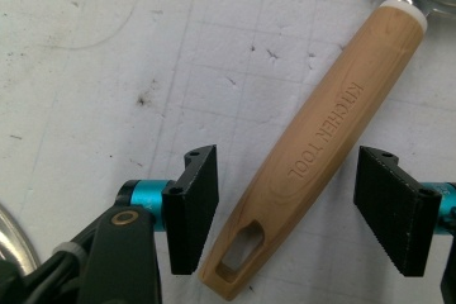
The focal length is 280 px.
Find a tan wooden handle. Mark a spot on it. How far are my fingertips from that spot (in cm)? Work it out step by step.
Where the fingertips would meet: at (284, 170), depth ≈ 11.4 cm
Tan wooden handle: at (304, 160), depth ≈ 9.5 cm
Ahead = object depth − fingertip depth = 9.5 − 11.4 = -1.9 cm
Right of the fingertips ≈ 0.5 cm
Down from the fingertips ≈ -0.5 cm
Distance = √(ahead² + right² + down²) = √((-1.9)² + 0.5² + (-0.5)²) = 2.0 cm
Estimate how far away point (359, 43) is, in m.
0.099
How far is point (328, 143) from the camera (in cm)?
9.5
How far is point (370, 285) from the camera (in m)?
0.103
